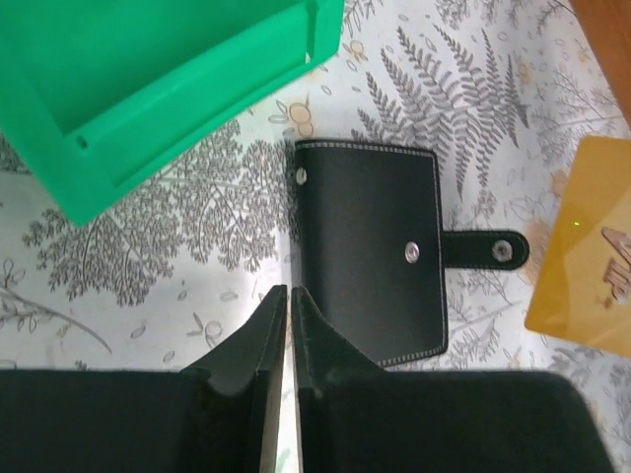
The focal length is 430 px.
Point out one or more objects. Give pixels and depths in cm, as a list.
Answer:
- bin (171, 118): 13.0 cm
- gold card (620, 255): 17.1 cm

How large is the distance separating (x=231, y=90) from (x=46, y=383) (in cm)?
12.7

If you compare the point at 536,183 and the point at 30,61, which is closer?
the point at 30,61

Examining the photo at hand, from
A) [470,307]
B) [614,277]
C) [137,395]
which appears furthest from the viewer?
[470,307]

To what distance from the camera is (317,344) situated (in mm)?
92

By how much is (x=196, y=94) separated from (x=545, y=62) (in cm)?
27.6

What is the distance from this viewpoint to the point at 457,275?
0.249m

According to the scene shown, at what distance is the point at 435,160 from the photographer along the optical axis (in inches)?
8.64

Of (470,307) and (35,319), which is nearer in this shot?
(35,319)

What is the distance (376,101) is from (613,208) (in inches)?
4.58

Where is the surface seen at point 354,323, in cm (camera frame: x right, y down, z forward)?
(1.7, 3.9, 18.8)

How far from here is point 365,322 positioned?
0.625 ft

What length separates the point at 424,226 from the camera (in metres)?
0.211

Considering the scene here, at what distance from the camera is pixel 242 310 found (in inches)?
7.05

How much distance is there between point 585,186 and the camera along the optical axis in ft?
0.560

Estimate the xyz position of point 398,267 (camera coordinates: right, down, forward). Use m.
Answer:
(0.039, 0.015, 0.201)

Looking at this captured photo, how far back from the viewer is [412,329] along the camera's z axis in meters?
0.204

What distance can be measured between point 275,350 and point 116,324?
92mm
